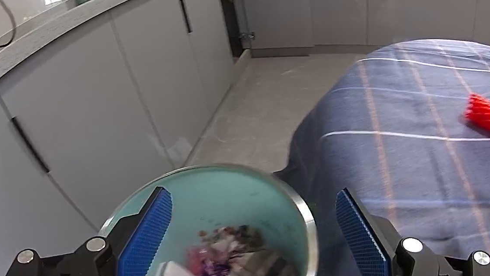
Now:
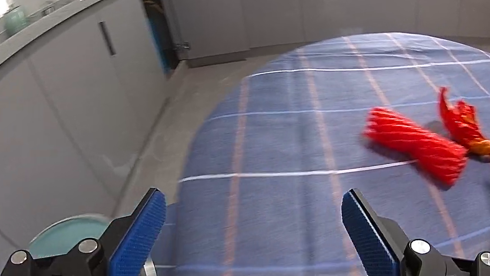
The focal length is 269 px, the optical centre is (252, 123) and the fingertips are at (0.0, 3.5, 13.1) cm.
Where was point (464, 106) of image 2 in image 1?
out of view
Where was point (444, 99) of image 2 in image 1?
out of view
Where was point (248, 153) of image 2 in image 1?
[381, 117]
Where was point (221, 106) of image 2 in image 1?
[343, 79]
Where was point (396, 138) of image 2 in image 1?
[489, 118]
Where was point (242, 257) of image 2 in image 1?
[399, 193]
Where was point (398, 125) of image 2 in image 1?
out of view
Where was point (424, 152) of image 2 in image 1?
out of view
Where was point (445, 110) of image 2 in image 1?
out of view
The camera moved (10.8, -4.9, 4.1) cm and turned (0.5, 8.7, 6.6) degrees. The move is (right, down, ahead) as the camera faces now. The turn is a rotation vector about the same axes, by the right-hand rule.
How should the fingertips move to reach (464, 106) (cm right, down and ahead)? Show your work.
In image 1: out of view, so can't triangulate
Depth ≈ 23.4 cm
Right of the camera ≈ 24.0 cm
Down from the camera ≈ -1.8 cm
From the fingertips = (right, down, depth) - fingertips = (24.0, -1.8, 23.4) - (0.0, 3.5, 13.1) = (24.0, -5.3, 10.3) cm
Would the fingertips close on that exact spot? no
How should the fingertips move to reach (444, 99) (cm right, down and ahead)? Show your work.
In image 1: out of view, so can't triangulate
Depth ≈ 23.2 cm
Right of the camera ≈ 20.4 cm
Down from the camera ≈ -2.5 cm
From the fingertips = (right, down, depth) - fingertips = (20.4, -2.5, 23.2) - (0.0, 3.5, 13.1) = (20.4, -6.0, 10.1) cm
Would the fingertips close on that exact spot? no
